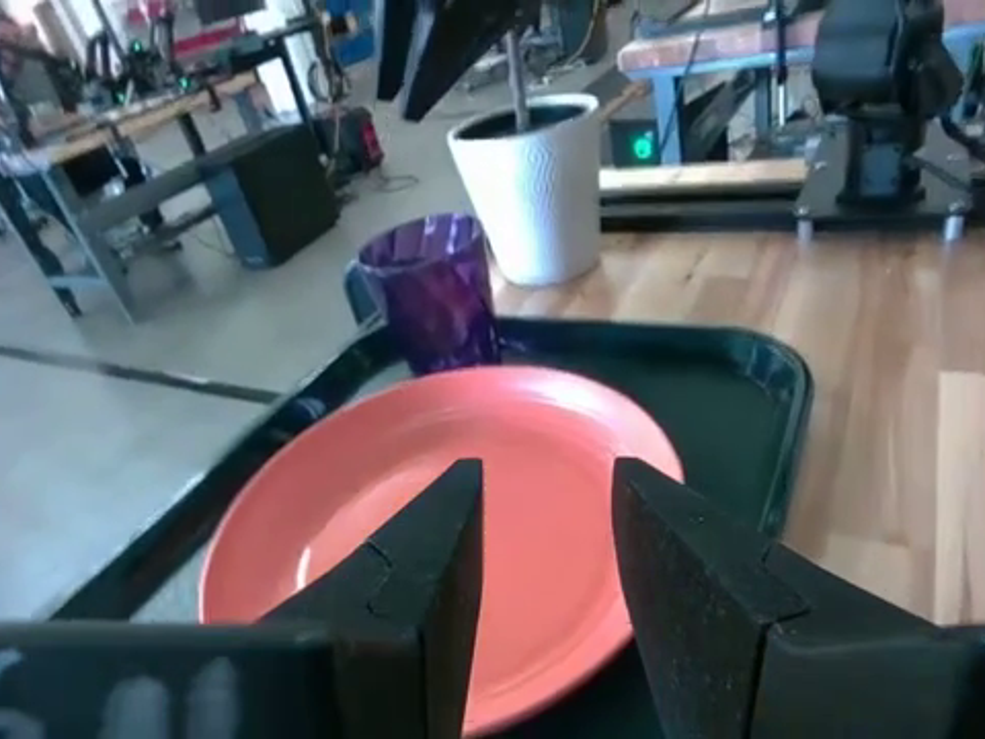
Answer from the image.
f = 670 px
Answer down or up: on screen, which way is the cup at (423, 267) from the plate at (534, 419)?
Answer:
up
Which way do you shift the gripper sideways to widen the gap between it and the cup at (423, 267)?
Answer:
right
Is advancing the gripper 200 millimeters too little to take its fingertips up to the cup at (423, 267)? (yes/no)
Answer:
yes
